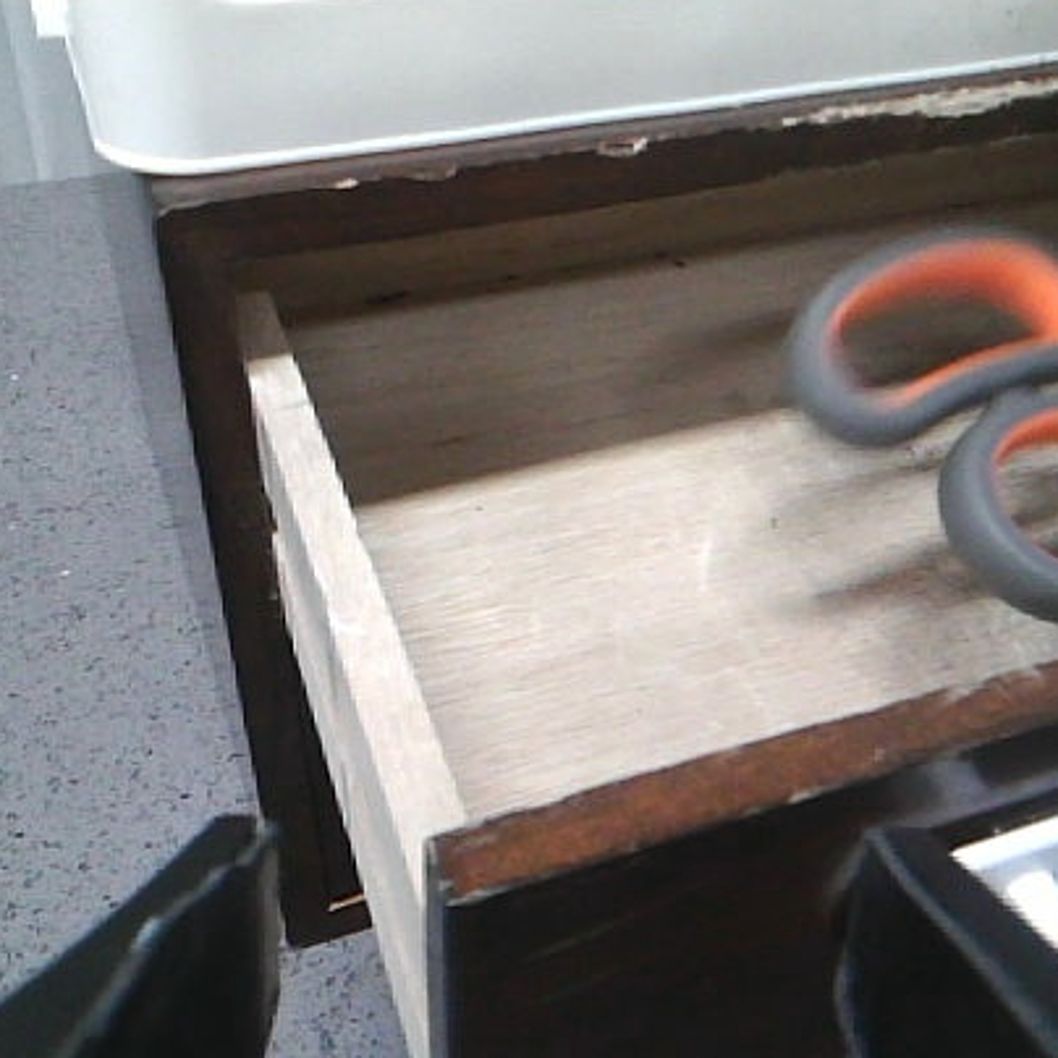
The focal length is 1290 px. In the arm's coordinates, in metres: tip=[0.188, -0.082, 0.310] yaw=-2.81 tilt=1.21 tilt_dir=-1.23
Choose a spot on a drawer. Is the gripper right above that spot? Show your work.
Drawer: pixel (632, 637)
Going straight down, the gripper lands: below the image
Error right in the image ≈ 0.014 m
Error up in the image ≈ 0.123 m
Image right, in the arm's axes = (cos(yaw), sin(yaw)) = (cos(-2.81), sin(-2.81)) = (-0.946, -0.326)
Image up, in the arm's axes = (-sin(yaw), cos(yaw)) = (0.326, -0.946)
Move = error right · image right + error up · image up = 0.014 · (-0.946, -0.326) + 0.123 · (0.326, -0.946) = (0.027, -0.121) m
Goal = tip + move = (0.188, -0.082) + (0.027, -0.121) = (0.215, -0.203) m
Distance to move = √(0.027² + (-0.121)²) = 0.124 m
Lined up (within 0.02 m)? 0.124 ≥ 0.02, so no
